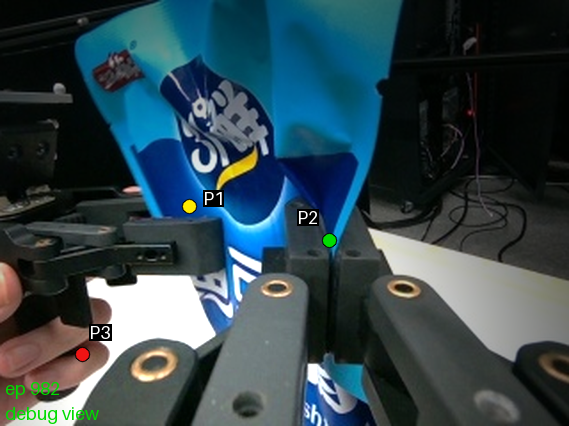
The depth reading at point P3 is 21.4cm.
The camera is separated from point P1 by 15.5cm.
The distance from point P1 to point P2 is 8.2cm.
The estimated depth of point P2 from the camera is 9.0cm.
